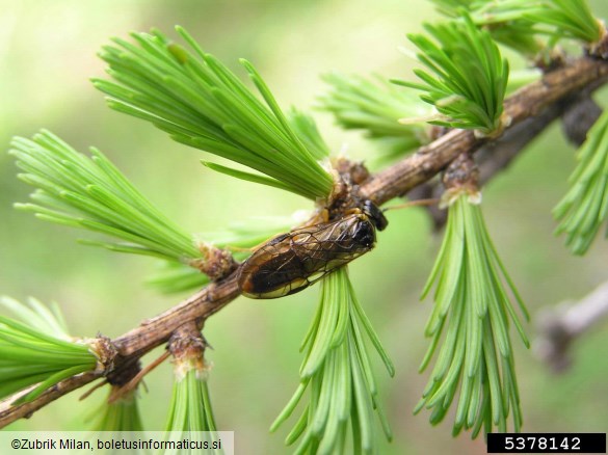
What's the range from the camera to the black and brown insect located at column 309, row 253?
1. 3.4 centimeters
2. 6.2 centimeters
2. 6.2 centimeters
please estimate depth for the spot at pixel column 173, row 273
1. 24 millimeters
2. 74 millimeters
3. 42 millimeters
2. 74 millimeters
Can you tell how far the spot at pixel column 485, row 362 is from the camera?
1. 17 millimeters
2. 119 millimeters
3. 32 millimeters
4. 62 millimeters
4. 62 millimeters
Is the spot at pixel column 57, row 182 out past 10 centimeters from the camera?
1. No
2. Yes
1. No
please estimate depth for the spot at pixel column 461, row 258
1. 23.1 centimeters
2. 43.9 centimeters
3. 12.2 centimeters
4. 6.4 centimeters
4. 6.4 centimeters
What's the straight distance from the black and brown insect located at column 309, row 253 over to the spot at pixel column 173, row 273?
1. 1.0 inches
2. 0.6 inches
2. 0.6 inches
